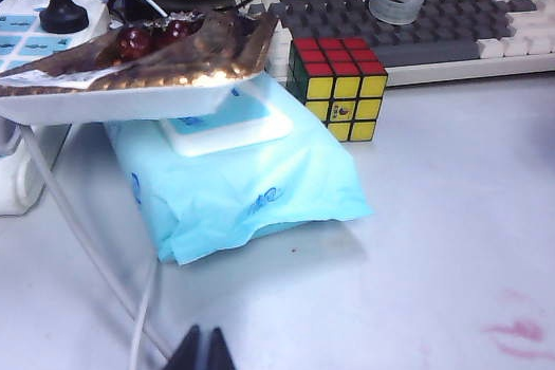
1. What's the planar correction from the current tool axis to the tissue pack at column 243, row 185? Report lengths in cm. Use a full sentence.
It's 0.3 cm right and 6.3 cm down in the gripper's frame.
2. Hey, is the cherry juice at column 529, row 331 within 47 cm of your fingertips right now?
Yes
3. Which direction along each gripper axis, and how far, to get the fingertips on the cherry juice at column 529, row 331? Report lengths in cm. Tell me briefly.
Shift 14.3 cm right, 11.6 cm down and 9.6 cm forward.
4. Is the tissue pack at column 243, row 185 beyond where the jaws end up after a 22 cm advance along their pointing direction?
No
